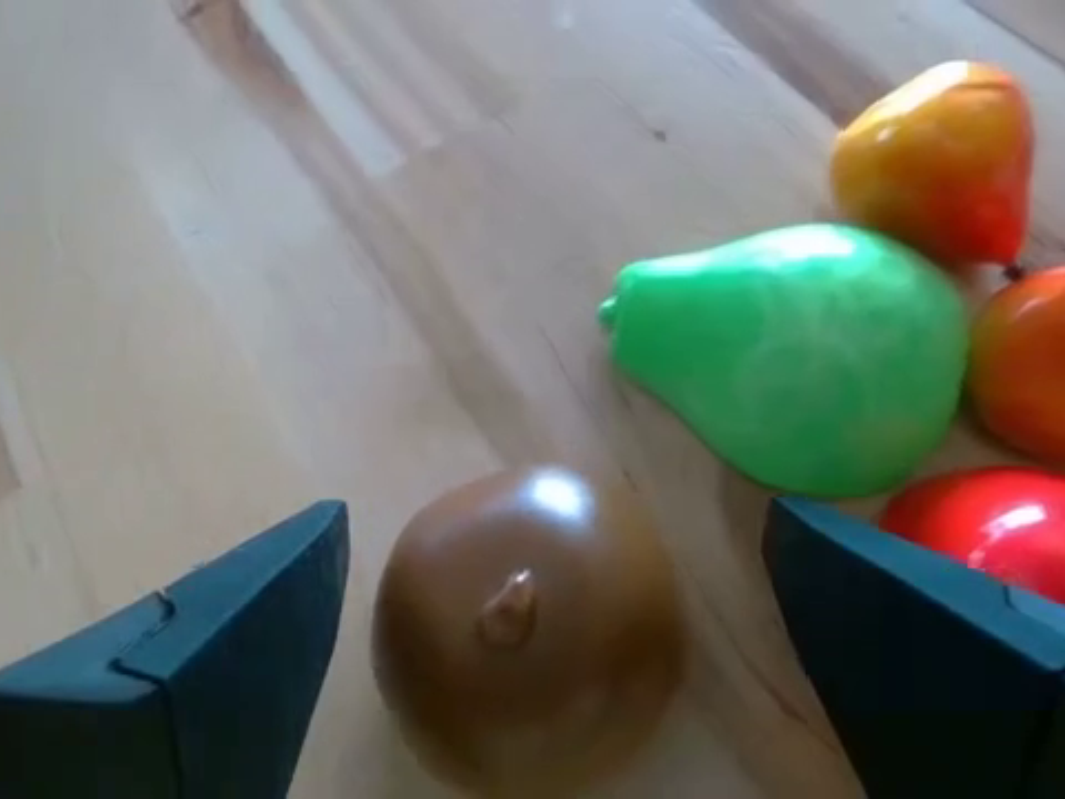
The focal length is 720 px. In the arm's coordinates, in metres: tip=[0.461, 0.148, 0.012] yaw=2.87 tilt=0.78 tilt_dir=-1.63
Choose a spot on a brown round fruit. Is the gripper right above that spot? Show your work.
Brown round fruit: pixel (522, 620)
Going straight down, the gripper lands at: (572, 520)
Offset right in the picture ≈ -0.005 m
Offset up in the picture ≈ -0.016 m
Picture right, in the arm's axes = (cos(yaw), sin(yaw)) = (cos(2.87), sin(2.87)) = (-0.963, 0.268)
Picture up, in the arm's axes = (-sin(yaw), cos(yaw)) = (-0.268, -0.963)
Move = offset right × picture right + offset up × picture up = -0.005 × (-0.963, 0.268) + (-0.016) × (-0.268, -0.963) = (0.009, 0.014) m
Target = tip + move = (0.461, 0.148) + (0.009, 0.014) = (0.470, 0.162) m
Distance to move = √(0.009² + 0.014²) = 0.017 m
Lined up (within 0.02 m)? 0.017 < 0.02, so yes
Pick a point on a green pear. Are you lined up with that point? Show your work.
Green pear: pixel (799, 356)
Going straight down, the gripper lands at: (572, 520)
Offset right in the picture ≈ 0.036 m
Offset up in the picture ≈ 0.024 m
Picture right, in the arm's axes = (cos(yaw), sin(yaw)) = (cos(2.87), sin(2.87)) = (-0.963, 0.268)
Picture up, in the arm's axes = (-sin(yaw), cos(yaw)) = (-0.268, -0.963)
Move = offset right × picture right + offset up × picture up = 0.036 × (-0.963, 0.268) + 0.024 × (-0.268, -0.963) = (-0.041, -0.013) m
Target = tip + move = (0.461, 0.148) + (-0.041, -0.013) = (0.420, 0.135) m
Distance to move = √((-0.041)² + (-0.013)²) = 0.043 m
Lined up (within 0.02 m)? 0.043 ≥ 0.02, so no
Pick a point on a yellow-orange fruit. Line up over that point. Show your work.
Yellow-orange fruit: pixel (935, 160)
Going straight down, the gripper lands at: (572, 520)
Offset right in the picture ≈ 0.061 m
Offset up in the picture ≈ 0.055 m
Picture right, in the arm's axes = (cos(yaw), sin(yaw)) = (cos(2.87), sin(2.87)) = (-0.963, 0.268)
Picture up, in the arm's axes = (-sin(yaw), cos(yaw)) = (-0.268, -0.963)
Move = offset right × picture right + offset up × picture up = 0.061 × (-0.963, 0.268) + 0.055 × (-0.268, -0.963) = (-0.073, -0.037) m
Target = tip + move = (0.461, 0.148) + (-0.073, -0.037) = (0.388, 0.111) m
Distance to move = √((-0.073)² + (-0.037)²) = 0.082 m
Lined up already (within 0.02 m)? 0.082 ≥ 0.02, so no
